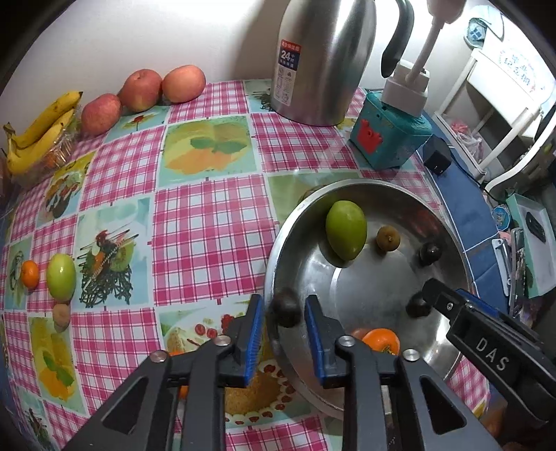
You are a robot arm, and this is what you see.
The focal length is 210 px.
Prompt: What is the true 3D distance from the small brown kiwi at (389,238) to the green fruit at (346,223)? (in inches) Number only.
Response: 2.1

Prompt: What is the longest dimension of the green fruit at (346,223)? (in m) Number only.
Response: 0.054

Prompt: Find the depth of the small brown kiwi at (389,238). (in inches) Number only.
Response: 7.5

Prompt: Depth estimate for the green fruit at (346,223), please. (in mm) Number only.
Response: 175

